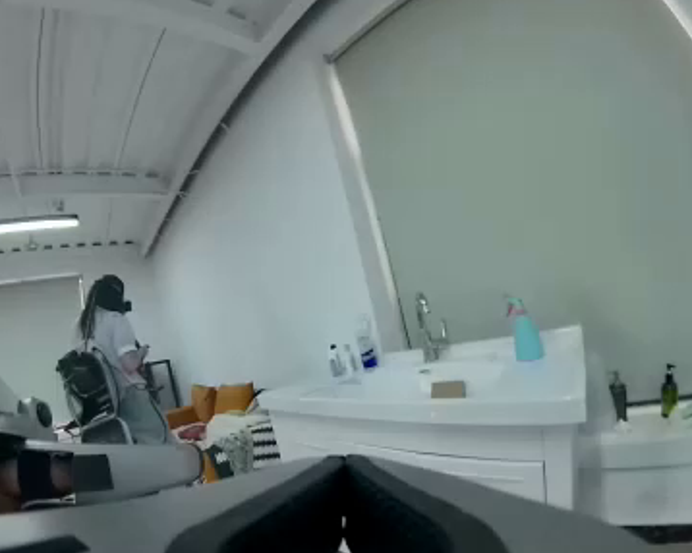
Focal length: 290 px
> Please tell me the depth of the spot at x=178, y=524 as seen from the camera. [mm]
Approximately 44 mm.
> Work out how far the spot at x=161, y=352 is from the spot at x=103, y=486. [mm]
About 4421 mm, straight-line.
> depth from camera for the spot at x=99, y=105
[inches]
Roughly 65.1 in from the viewpoint.
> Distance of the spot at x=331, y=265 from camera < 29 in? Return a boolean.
false
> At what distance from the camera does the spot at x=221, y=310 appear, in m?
Its depth is about 2.294 m.
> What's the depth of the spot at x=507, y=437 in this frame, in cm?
47.2 cm.
